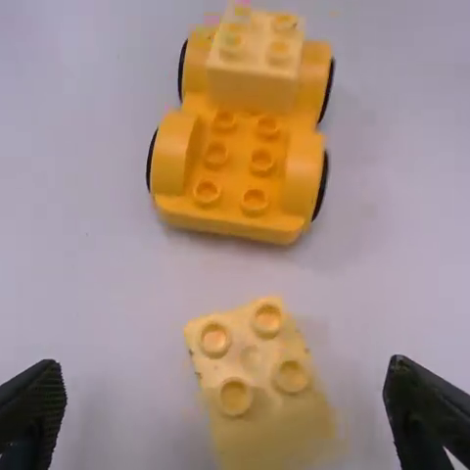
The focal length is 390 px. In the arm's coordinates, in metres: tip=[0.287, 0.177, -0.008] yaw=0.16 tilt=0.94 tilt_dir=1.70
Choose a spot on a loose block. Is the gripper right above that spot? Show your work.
Loose block: at (263, 376)
Where the gripper would land: (222, 383)
Error right in the picture ≈ 0.010 m
Error up in the picture ≈ 0.001 m
Picture right, in the arm's axes = (cos(yaw), sin(yaw)) = (cos(0.16), sin(0.16)) = (0.987, 0.159)
Picture up, in the arm's axes = (-sin(yaw), cos(yaw)) = (-0.159, 0.987)
Move = error right · picture right + error up · picture up = 0.010 · (0.987, 0.159) + 0.001 · (-0.159, 0.987) = (0.010, 0.003) m
New position = tip + move = (0.287, 0.177) + (0.010, 0.003) = (0.297, 0.180) m
Length of the move = √(0.010² + 0.003²) = 0.010 m
Lined up (within 0.02 m)? 0.010 < 0.02, so yes
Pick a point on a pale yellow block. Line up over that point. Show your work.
Pale yellow block: at (254, 73)
Where the gripper would land: (222, 383)
Error right in the picture ≈ 0.010 m
Error up in the picture ≈ 0.096 m
Picture right, in the arm's axes = (cos(yaw), sin(yaw)) = (cos(0.16), sin(0.16)) = (0.987, 0.159)
Picture up, in the arm's axes = (-sin(yaw), cos(yaw)) = (-0.159, 0.987)
Move = error right · picture right + error up · picture up = 0.010 · (0.987, 0.159) + 0.096 · (-0.159, 0.987) = (-0.005, 0.096) m
New position = tip + move = (0.287, 0.177) + (-0.005, 0.096) = (0.282, 0.273) m
Length of the move = √((-0.005)² + 0.096²) = 0.096 m
Lined up before moving (within 0.02 m)? 0.096 ≥ 0.02, so no
